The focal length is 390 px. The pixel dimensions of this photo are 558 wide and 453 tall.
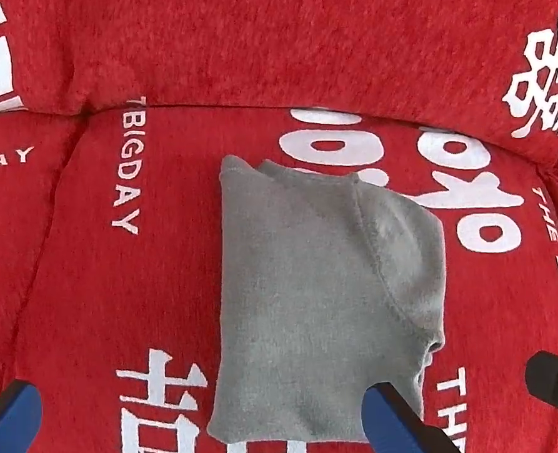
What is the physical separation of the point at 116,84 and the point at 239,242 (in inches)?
10.99

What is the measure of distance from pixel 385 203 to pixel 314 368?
0.635 feet

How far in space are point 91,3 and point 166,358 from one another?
41.6 centimetres

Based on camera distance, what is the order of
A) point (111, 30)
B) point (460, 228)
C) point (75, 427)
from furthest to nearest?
point (460, 228) → point (111, 30) → point (75, 427)

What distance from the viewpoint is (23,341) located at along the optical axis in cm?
35.9

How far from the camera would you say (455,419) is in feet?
1.177

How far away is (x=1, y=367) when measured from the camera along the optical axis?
34.2 centimetres

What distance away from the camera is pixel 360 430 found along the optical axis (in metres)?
0.313

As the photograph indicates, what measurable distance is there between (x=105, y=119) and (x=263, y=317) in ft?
1.255

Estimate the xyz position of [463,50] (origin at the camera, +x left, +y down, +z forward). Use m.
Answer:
(-0.235, -0.216, 0.400)

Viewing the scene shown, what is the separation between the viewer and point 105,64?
0.419 meters

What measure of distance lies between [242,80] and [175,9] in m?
0.122

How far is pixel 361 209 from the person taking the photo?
1.329 feet

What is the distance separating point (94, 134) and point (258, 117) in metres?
0.239

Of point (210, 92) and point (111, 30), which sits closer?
point (111, 30)

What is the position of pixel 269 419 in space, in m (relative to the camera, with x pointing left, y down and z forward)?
(0.003, 0.166, 0.306)

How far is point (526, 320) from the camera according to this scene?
1.383 feet

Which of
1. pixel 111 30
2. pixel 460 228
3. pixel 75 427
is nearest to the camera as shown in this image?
pixel 75 427

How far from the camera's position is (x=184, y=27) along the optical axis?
0.391m

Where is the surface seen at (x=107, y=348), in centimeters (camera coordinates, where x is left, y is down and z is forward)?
(17.6, 12.6, 35.6)

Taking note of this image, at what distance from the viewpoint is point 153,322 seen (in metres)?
0.371

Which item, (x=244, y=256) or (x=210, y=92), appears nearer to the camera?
(x=244, y=256)

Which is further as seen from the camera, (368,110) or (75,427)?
(368,110)
